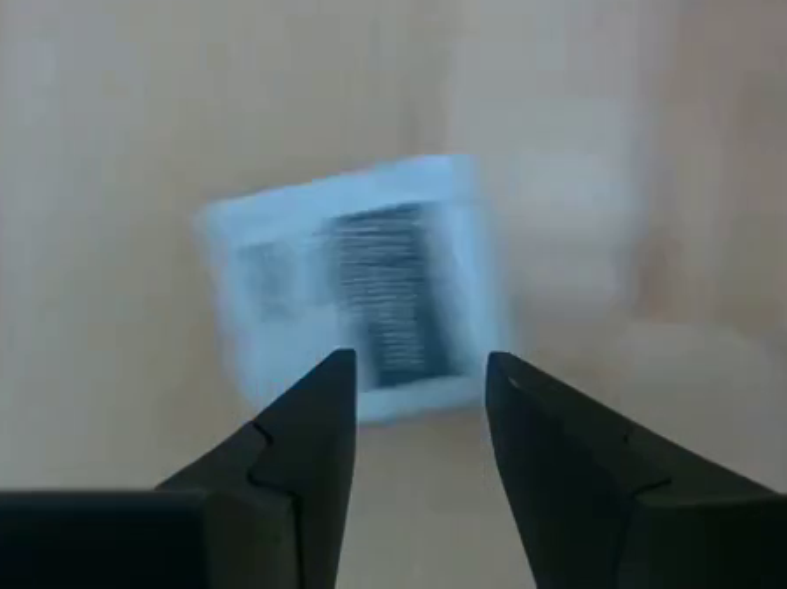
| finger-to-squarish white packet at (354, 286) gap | 2.4 cm |
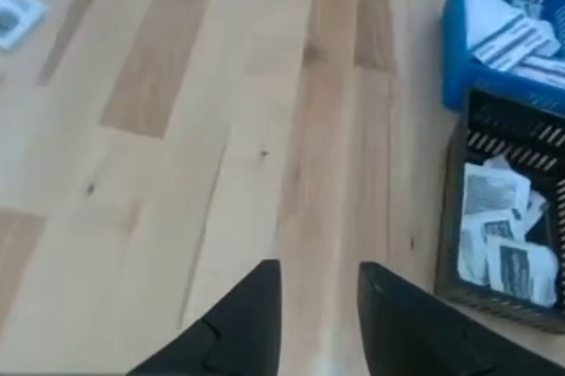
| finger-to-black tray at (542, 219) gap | 29.0 cm |
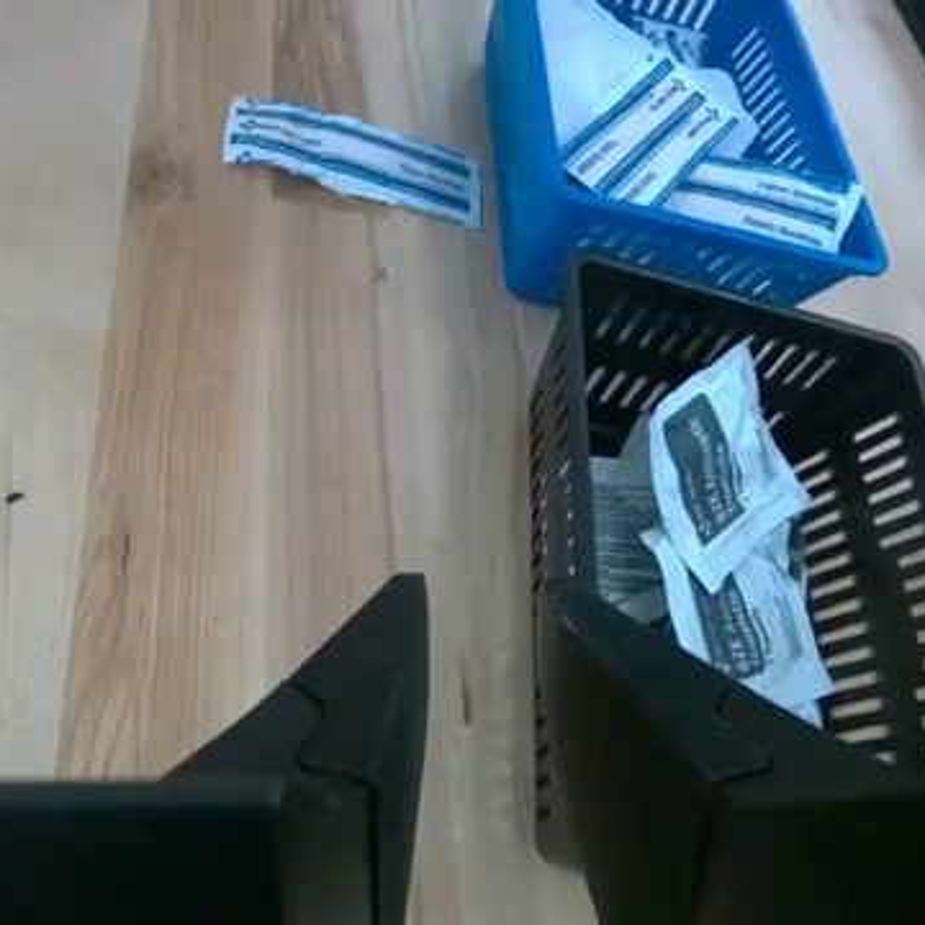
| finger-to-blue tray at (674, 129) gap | 22.2 cm |
